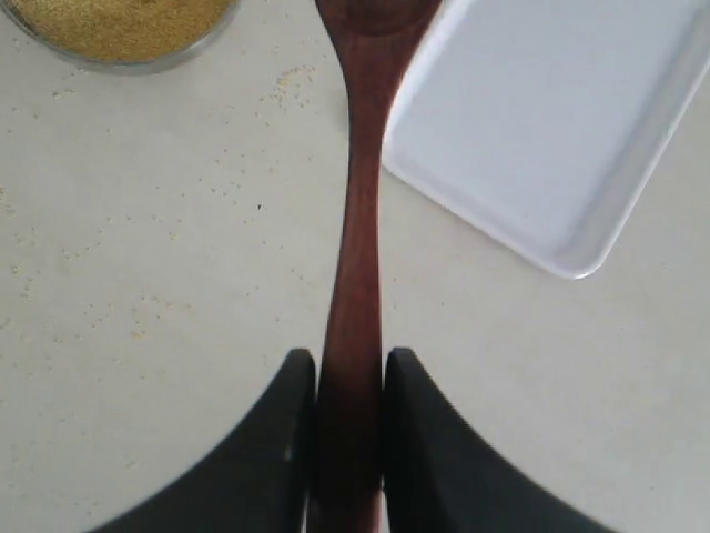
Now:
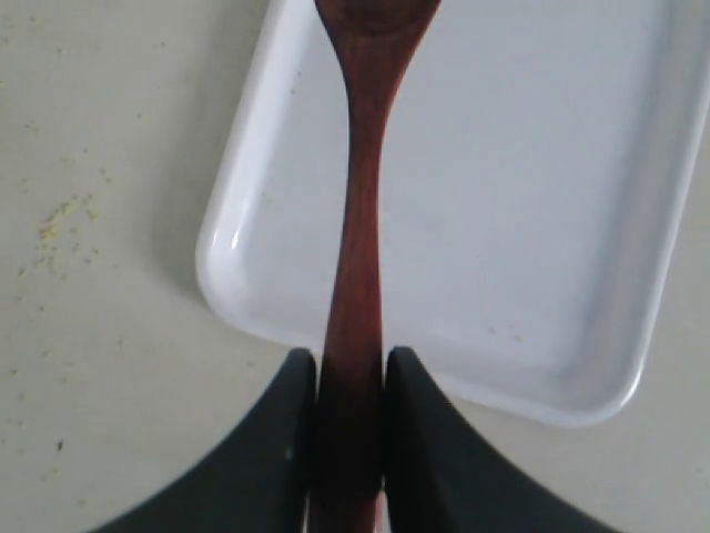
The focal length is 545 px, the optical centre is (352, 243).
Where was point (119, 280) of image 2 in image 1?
[317, 121]
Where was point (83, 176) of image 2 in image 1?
[311, 53]
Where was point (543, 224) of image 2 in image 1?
[571, 161]
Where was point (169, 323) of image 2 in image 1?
[340, 156]
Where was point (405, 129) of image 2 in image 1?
[506, 82]
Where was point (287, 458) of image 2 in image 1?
on the gripper
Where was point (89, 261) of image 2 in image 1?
[302, 105]
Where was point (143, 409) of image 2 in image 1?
[313, 202]
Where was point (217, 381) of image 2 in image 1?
hidden
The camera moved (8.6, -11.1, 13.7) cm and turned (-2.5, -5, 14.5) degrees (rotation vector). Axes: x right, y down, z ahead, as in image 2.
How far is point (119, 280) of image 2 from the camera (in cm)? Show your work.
Match in image 1: (317, 121)
Lens distortion: small
Without the rotation = (317, 121) rotated by (2.5, 5, -14.5) degrees = (331, 103)
Shift in x = 331 - 119 = 212 px
Pixels from centre = 331 - 352 = -21 px
Depth = (focal length * move right - pixels from centre * move ahead) / shift = (545 * 8.6 - (-21) * 13.7) / 212 = (4687 - (-287.7)) / 212 = 4974.7 / 212 = 23.5 cm
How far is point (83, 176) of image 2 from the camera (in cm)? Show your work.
Match in image 1: (311, 53)
Lens distortion: small
Without the rotation = (311, 53) rotated by (2.5, 5, -14.5) degrees = (308, 38)
Shift in x = 308 - 83 = 225 px
Pixels from centre = 308 - 352 = -44 px
Depth = (focal length * move right - pixels from centre * move ahead) / shift = (545 * 8.6 - (-44) * 13.7) / 225 = (4687 - (-602.8)) / 225 = 5289.8 / 225 = 23.5 cm
